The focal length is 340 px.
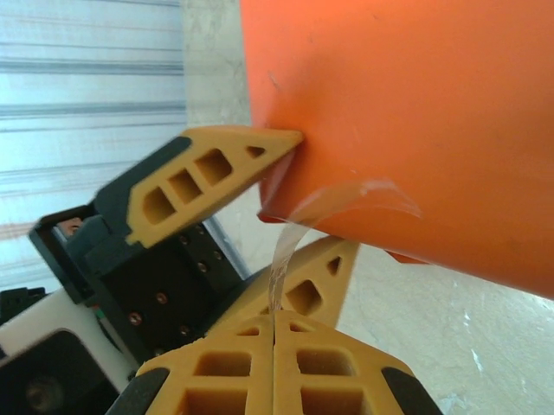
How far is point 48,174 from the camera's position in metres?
0.64

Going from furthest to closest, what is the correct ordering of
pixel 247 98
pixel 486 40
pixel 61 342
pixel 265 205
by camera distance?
pixel 247 98, pixel 265 205, pixel 61 342, pixel 486 40

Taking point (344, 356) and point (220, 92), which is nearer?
point (344, 356)

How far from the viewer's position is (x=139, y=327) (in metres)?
0.12

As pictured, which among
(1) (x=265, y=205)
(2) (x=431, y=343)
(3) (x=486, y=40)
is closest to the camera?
(3) (x=486, y=40)

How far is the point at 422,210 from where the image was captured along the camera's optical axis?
0.07m

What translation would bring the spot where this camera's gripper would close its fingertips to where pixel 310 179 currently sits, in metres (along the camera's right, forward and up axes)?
(0.011, 0.021, 0.043)

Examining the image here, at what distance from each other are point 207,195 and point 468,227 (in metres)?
0.08

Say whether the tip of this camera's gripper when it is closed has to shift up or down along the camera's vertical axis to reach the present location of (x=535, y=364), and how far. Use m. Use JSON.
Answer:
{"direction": "down", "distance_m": 0.026}

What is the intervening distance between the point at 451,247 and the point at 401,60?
0.04 m

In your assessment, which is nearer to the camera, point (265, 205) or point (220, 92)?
point (265, 205)

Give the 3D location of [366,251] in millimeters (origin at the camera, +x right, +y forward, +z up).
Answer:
(57, 211, -28)

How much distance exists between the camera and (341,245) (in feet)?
0.37

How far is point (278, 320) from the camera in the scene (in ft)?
0.28

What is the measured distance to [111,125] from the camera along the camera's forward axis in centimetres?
64.5

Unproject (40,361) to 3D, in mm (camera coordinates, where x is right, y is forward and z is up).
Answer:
(-65, 93, -43)

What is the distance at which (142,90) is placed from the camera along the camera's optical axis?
25.19 inches

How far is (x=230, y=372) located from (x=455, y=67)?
75 mm

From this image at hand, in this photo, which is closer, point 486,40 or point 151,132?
point 486,40

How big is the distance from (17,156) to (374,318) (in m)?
0.67

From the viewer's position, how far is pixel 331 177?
10.4 cm

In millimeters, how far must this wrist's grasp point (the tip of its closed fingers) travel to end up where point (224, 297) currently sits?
69

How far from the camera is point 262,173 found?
0.407 feet

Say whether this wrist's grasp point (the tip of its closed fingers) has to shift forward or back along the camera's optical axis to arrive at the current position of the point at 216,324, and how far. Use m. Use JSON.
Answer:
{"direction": "forward", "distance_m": 0.022}

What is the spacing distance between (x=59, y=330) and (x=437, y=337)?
0.17m

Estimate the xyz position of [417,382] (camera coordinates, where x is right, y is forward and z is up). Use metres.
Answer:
(0.025, 0.059, -0.031)
